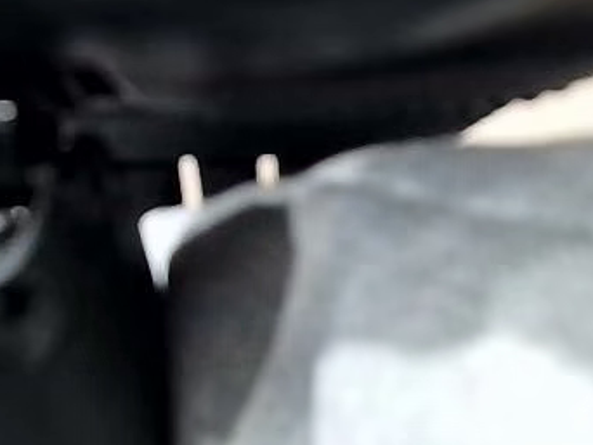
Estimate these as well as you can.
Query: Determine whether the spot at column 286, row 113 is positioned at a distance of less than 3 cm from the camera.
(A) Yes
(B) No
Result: (B)
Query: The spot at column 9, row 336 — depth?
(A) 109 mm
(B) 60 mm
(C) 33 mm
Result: (B)
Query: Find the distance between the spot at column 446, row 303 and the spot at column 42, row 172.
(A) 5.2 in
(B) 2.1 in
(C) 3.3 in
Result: (B)
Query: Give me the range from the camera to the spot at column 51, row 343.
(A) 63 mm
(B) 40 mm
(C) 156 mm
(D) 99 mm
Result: (A)
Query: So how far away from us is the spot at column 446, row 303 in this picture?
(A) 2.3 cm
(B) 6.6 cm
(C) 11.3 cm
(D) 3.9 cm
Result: (B)
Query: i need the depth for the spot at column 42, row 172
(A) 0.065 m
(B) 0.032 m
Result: (A)
